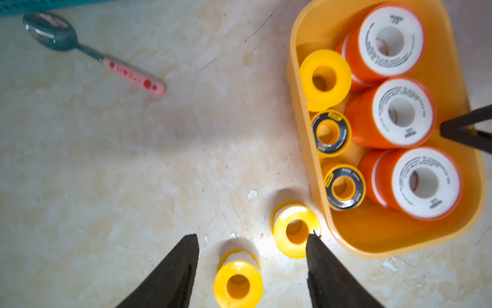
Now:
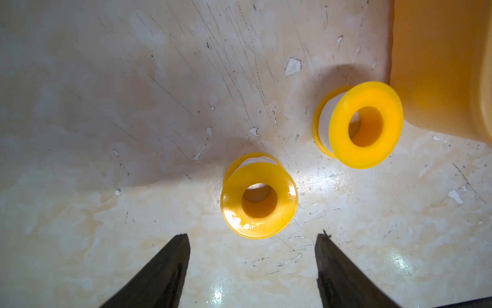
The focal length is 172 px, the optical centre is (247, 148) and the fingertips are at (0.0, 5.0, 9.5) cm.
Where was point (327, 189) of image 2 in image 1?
[289, 270]
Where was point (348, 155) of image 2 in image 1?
[288, 250]
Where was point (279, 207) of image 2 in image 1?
[251, 291]
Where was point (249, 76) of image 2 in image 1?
[227, 203]
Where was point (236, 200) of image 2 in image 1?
[223, 288]
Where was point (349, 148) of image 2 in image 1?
[288, 246]
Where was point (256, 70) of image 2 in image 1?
[231, 199]
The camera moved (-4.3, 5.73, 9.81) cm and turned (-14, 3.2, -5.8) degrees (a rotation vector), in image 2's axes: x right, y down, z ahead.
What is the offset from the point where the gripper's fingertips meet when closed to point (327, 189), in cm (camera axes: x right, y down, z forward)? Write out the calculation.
Same point in image 1: (289, 270)
Lens distortion: small
Corrected for the turn = (289, 270) rotated by (14, -3.2, 5.8) degrees = (265, 217)
Shift in x = 265 − 327 = -62 px
Pixels from centre = 265 − 247 = 18 px
Depth = (focal length × move right − pixels from centre × move ahead) ÷ shift = (172 × (-4.3) − 18 × 9.81) ÷ (-62) = (-739.6 − 176.58) ÷ (-62) = -916.18 ÷ (-62) = 14.8 cm
Right of the camera ≈ 7.0 cm
Down from the camera ≈ 3.3 cm
Offset = (right, down, depth) − fingertips = (7.0, 3.3, 14.8) − (0.0, 5.0, 9.5) = (7.0, -1.7, 5.3) cm
Between the fingers? no
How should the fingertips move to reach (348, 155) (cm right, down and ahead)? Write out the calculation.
Same point in image 1: (288, 250)
Lens distortion: small
Corrected for the turn = (288, 250) rotated by (14, -3.2, 5.8) degrees = (267, 202)
Shift in x = 267 − 348 = -81 px
Pixels from centre = 267 − 247 = 20 px
Depth = (focal length × move right − pixels from centre × move ahead) ÷ shift = (172 × (-4.3) − 20 × 9.81) ÷ (-81) = (-739.6 − 196.2) ÷ (-81) = -935.8 ÷ (-81) = 11.6 cm
Right of the camera = (x − centre x) × depth ÷ focal length = (348 − 247) × 11.6 ÷ 172 = 6.8 cm
Down from the camera = (y − centre y) × depth ÷ focal length = (155 − 148) × 11.6 ÷ 172 = 0.5 cm
Offset = (right, down, depth) − fingertips = (6.8, 0.5, 11.6) − (0.0, 5.0, 9.5) = (6.8, -4.5, 2.1) cm
Between the fingers? no
